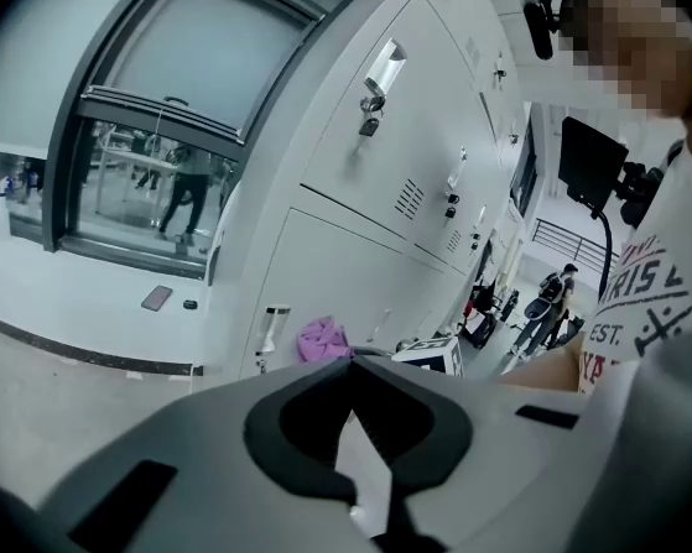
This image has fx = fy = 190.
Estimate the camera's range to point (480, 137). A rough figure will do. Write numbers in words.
thirty-eight centimetres
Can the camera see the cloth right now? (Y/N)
Y
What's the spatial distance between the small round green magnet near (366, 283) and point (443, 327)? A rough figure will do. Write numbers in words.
small round green magnet not visible
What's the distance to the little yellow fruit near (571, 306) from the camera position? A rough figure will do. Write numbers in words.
can't see any little yellow fruit
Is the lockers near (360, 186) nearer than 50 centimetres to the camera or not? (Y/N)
Y
